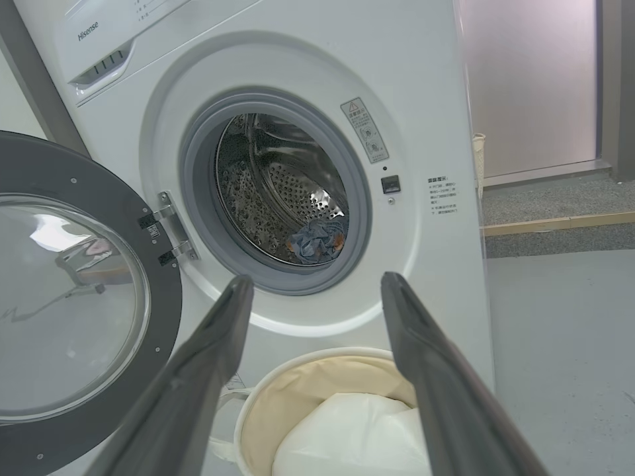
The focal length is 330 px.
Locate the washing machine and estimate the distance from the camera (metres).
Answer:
(424,98), 0.353 metres

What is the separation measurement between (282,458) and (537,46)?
1284mm

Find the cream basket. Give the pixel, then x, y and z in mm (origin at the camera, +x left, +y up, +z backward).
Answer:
(293, 391), at (44, -271, -575)

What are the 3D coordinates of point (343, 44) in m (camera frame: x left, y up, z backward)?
(-0.028, 0.210, -0.352)

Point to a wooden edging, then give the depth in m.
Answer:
(610,219), 0.885 m

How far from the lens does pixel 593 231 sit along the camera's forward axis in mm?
915

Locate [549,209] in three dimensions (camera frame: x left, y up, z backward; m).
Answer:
(-0.711, 0.086, -0.993)

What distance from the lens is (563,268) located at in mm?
911

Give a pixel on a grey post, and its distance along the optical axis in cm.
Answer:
(622, 86), 88.0 cm

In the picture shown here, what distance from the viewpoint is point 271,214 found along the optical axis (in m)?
0.916

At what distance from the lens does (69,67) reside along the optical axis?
0.514 m

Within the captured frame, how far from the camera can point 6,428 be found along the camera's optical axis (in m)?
0.387

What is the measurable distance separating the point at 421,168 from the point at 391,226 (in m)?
0.097

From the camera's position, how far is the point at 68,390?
45.6 cm

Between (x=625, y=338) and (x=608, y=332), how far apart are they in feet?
0.104

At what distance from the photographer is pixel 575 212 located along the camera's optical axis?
36.90 inches

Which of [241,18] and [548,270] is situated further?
[548,270]

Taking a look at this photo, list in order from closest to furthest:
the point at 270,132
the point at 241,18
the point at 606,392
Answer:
the point at 241,18 → the point at 606,392 → the point at 270,132

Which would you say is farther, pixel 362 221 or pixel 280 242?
pixel 280 242

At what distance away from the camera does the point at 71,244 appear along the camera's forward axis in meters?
0.453

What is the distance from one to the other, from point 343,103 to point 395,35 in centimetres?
9.5
